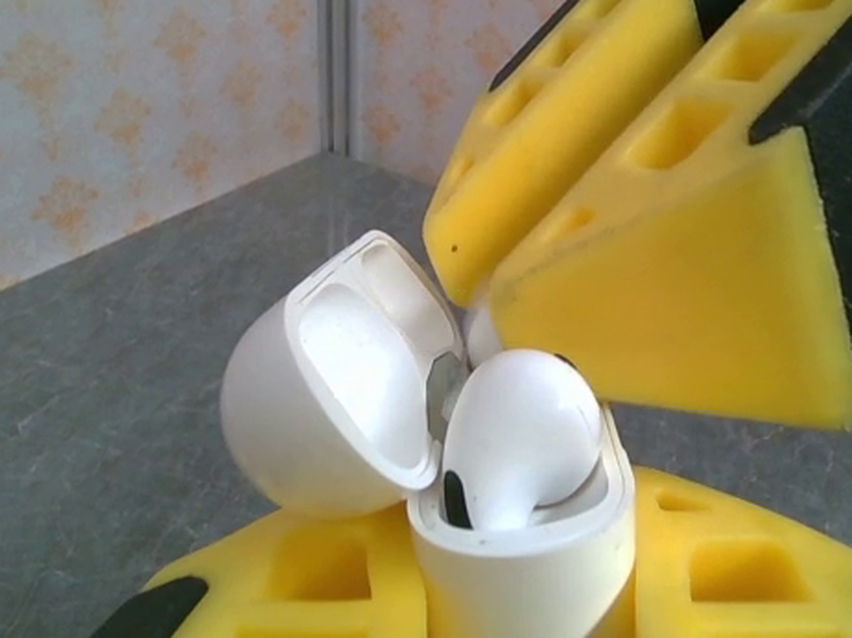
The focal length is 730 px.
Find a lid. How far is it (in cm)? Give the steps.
Pixel: (342, 380)
Endpoints: (280, 303), (423, 486)
Size in pixels = √((423 − 280)² + (486 − 303)²) = 232 px
Actual size ≈ 2.0 cm
Distance from the camera = focal length × actual size ÷ size in pixels = 730 × 2.0 ÷ 232 = 6.3 cm
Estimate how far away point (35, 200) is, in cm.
61.1
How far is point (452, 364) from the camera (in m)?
0.085
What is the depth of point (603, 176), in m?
0.081
